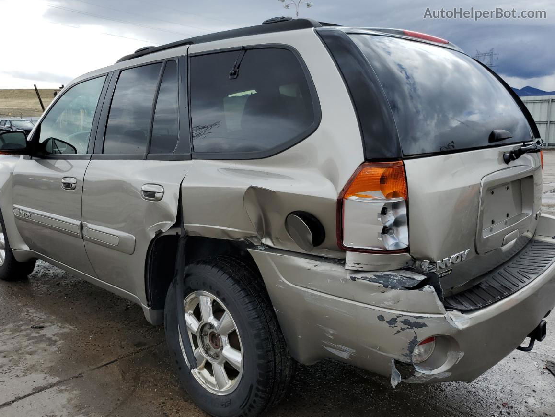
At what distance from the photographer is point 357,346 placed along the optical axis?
1.94 meters

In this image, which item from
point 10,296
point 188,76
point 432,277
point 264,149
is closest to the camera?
point 432,277

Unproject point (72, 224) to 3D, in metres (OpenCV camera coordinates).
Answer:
(-1.37, 0.11, 3.29)

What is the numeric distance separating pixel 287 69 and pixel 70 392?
2.11 m

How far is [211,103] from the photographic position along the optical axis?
2.53 meters

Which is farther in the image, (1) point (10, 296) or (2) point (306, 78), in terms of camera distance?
(1) point (10, 296)

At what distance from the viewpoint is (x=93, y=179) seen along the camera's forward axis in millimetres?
3053

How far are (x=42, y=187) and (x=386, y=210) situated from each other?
2.72 m

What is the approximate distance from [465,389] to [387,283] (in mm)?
1395

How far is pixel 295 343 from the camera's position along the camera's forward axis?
216 cm

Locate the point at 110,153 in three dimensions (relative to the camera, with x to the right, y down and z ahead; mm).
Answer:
(-1028, -340, 3047)

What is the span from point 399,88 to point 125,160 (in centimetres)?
164

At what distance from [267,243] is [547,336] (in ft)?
8.05

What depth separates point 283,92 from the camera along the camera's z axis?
2219mm

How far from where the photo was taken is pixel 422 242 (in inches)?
74.6

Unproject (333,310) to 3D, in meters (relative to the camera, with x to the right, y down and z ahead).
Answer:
(0.22, 0.40, 1.95)

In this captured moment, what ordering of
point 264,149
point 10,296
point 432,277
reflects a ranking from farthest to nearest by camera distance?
point 10,296
point 264,149
point 432,277

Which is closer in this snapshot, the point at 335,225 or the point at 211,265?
the point at 335,225

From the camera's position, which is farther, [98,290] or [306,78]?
[98,290]

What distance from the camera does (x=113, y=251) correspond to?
9.73ft

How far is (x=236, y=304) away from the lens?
225 centimetres

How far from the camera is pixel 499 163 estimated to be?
7.46 ft

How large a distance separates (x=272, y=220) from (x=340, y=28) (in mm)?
933
